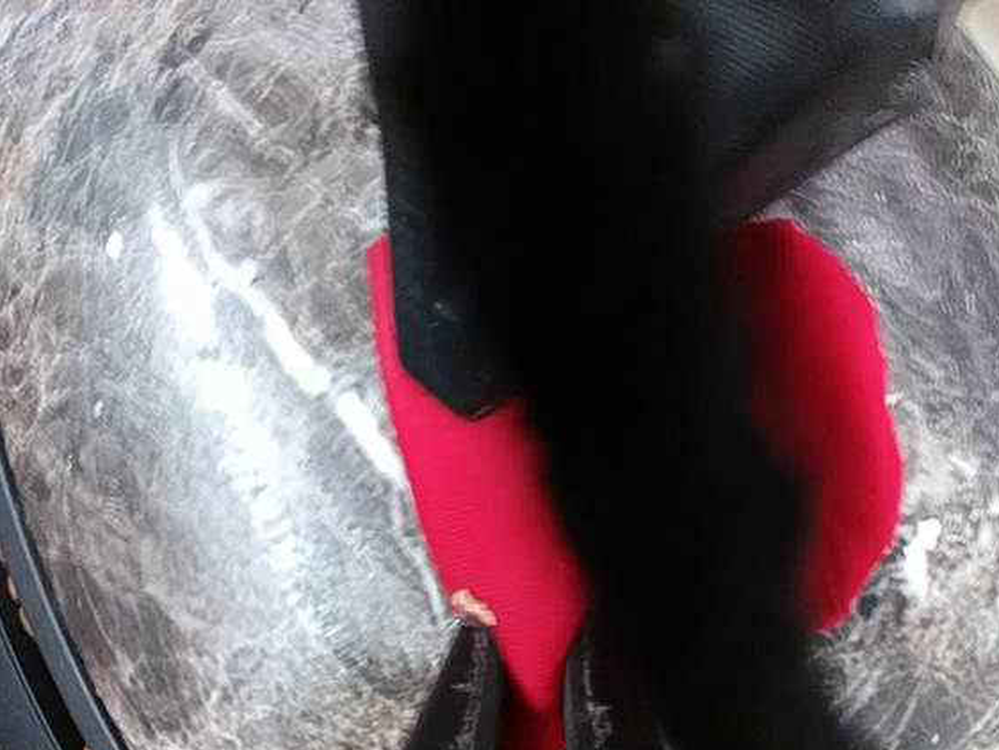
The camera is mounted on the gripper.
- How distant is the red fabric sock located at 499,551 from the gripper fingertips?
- 0.019m
